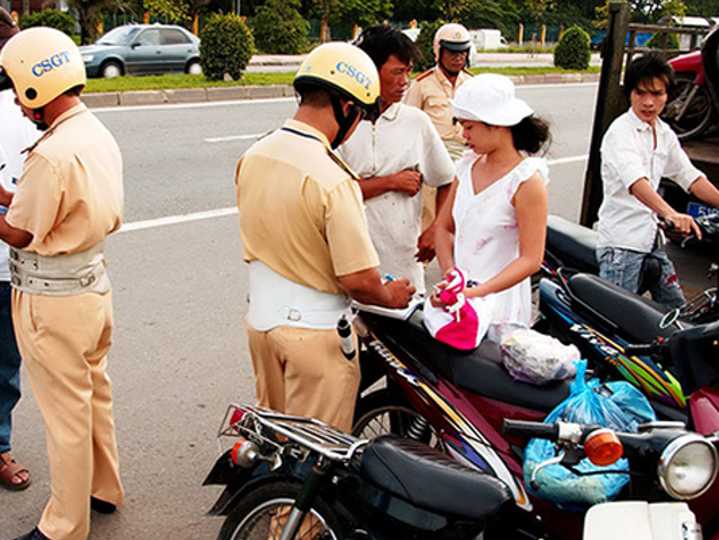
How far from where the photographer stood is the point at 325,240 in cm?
265

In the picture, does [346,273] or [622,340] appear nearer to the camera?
[346,273]

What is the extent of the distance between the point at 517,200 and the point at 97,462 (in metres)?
1.82

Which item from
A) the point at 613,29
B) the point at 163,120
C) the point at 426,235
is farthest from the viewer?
the point at 163,120

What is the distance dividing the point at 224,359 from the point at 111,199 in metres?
2.02

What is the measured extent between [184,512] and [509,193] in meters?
1.77

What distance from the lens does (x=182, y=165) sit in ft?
30.8

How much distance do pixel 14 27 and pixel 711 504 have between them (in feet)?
9.47

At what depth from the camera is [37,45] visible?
2.75m

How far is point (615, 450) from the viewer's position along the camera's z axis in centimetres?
187

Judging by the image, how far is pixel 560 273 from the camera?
14.2ft

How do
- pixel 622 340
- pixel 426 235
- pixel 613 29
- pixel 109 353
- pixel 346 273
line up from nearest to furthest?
pixel 346 273, pixel 622 340, pixel 426 235, pixel 109 353, pixel 613 29

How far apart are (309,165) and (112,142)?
84 centimetres

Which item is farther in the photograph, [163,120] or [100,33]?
[100,33]

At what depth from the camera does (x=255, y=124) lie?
1249 cm

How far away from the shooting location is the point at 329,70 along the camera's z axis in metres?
2.60

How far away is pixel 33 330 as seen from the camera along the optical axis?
294 cm

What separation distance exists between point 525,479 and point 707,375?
1.98ft

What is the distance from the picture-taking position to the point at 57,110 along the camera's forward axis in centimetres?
287

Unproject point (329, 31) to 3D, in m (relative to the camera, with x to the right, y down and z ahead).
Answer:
(-1.42, -11.38, 41.19)

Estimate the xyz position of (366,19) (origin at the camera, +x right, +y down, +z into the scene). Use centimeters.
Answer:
(32, -1183, 4072)

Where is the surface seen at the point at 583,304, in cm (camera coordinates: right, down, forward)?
(90, 14, 346)

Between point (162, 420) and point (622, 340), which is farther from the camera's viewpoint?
point (162, 420)
